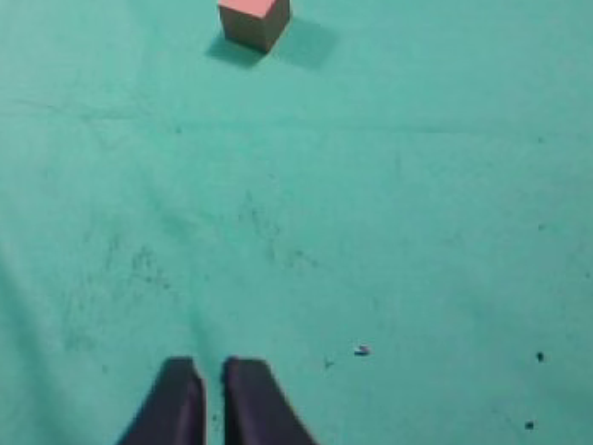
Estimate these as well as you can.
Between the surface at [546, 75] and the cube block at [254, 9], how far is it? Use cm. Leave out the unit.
15.7
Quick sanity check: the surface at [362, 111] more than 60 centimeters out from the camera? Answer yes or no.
no
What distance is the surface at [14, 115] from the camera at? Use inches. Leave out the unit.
18.7
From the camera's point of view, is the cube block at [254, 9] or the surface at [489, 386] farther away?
cube block at [254, 9]
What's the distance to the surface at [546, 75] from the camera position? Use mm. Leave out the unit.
448
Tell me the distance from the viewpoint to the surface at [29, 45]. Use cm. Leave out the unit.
50.0
